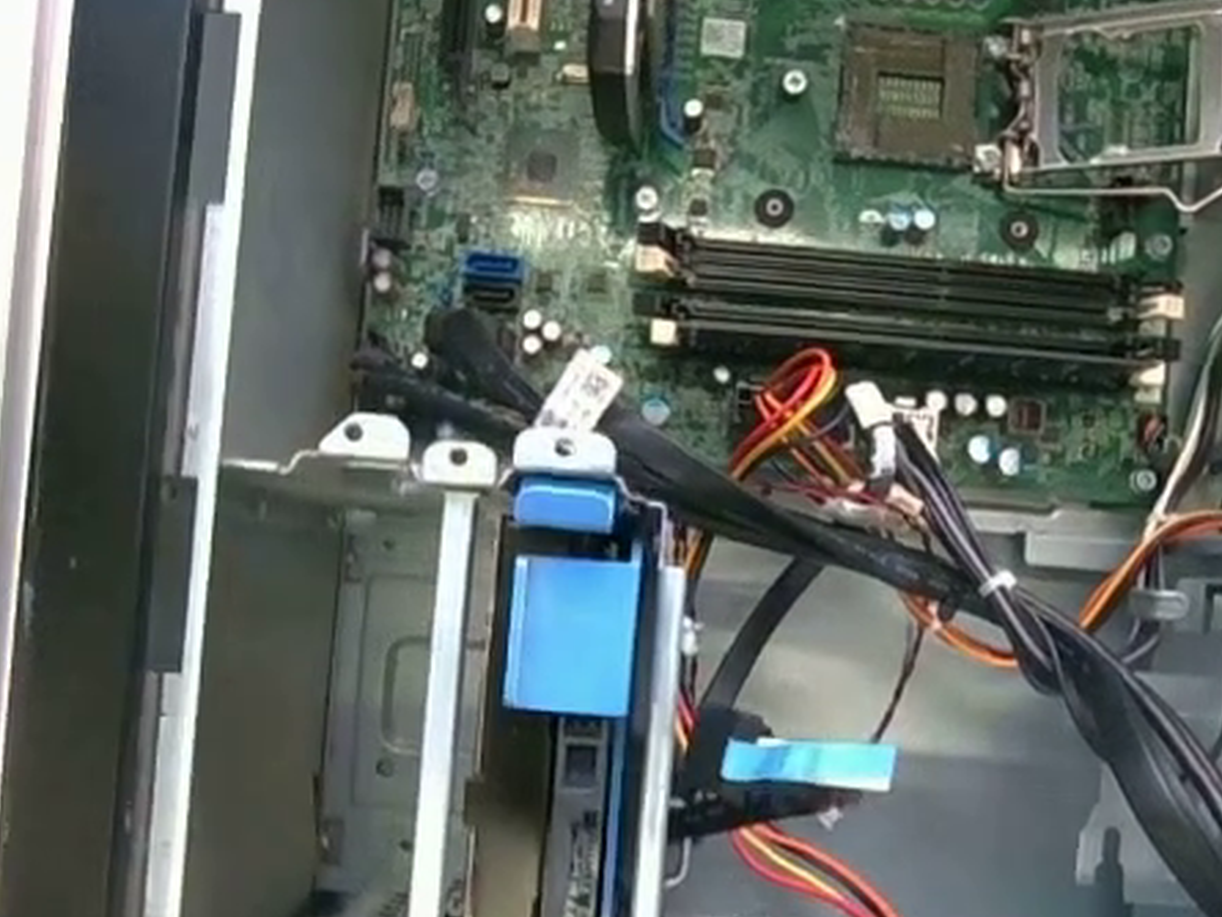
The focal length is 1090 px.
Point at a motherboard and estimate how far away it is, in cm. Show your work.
Location: (704, 122)
Edge pixels: (383, 141), (1169, 199)
Size in the image = √((1169 − 383)² + (199 − 141)²) = 788 px
Real size ≈ 23.7 cm
Depth = focal length × real size ÷ size in the image = 1090 × 23.7 ÷ 788 = 32.8 cm
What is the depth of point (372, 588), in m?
0.338
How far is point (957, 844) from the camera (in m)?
0.344
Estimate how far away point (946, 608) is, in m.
0.281
